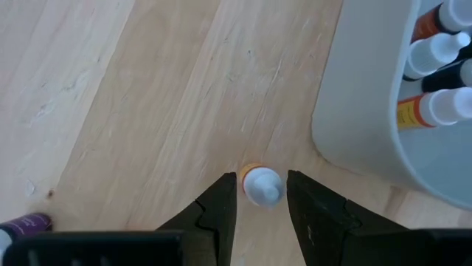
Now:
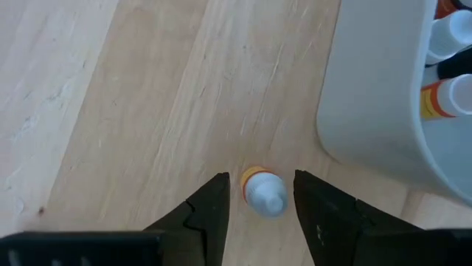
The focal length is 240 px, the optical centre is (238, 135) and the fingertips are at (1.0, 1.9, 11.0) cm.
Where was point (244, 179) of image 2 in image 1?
[243, 173]
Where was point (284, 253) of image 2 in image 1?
[277, 241]
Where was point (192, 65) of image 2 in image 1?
[199, 66]
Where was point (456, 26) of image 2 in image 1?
[436, 46]
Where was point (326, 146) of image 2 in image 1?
[319, 147]
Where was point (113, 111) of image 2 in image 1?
[123, 104]
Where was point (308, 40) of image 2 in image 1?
[308, 49]
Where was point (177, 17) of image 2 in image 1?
[189, 21]
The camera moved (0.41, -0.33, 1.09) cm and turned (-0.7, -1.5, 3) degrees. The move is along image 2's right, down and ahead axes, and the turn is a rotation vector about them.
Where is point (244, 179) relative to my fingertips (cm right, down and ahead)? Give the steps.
Match in image 1: (243, 173)
Lens distortion: small
Without the rotation = (243, 173) rotated by (0.7, 1.5, -3) degrees = (251, 170)
Shift in y = 170 - 179 = -9 px, too small to triangulate
Estimated depth ≈ 12.2 cm
Right of the camera = (x - centre x) × depth / focal length = (244 - 238) × 12.2 / 240 = 0.3 cm
Down from the camera = (y - centre y) × depth / focal length = (179 - 135) × 12.2 / 240 = 2.2 cm
From the fingertips = (right, down, depth) - fingertips = (0.3, 2.2, 12.2) - (1.0, 1.9, 11.0) = (-0.7, 0.3, 1.2) cm
Between the fingers? maybe
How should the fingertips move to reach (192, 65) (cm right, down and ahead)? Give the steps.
Match in image 1: (199, 66)
Lens distortion: small
Without the rotation = (199, 66) rotated by (0.7, 1.5, -3) degrees = (202, 65)
Shift in x = 202 - 192 = 10 px
Pixels from centre = 202 - 238 = -36 px
Depth = (focal length × move right - pixels from centre × move ahead) / shift = (240 × 0.41 - (-36) × 1.09) / 10 = (98.4 - (-39.24)) / 10 = 137.64 / 10 = 13.8 cm
Right of the camera = (x - centre x) × depth / focal length = (192 - 238) × 13.8 / 240 = -2.6 cm
Down from the camera = (y - centre y) × depth / focal length = (65 - 135) × 13.8 / 240 = -4.0 cm
From the fingertips = (right, down, depth) - fingertips = (-2.6, -4.0, 13.8) - (1.0, 1.9, 11.0) = (-3.6, -5.9, 2.8) cm
Between the fingers? no
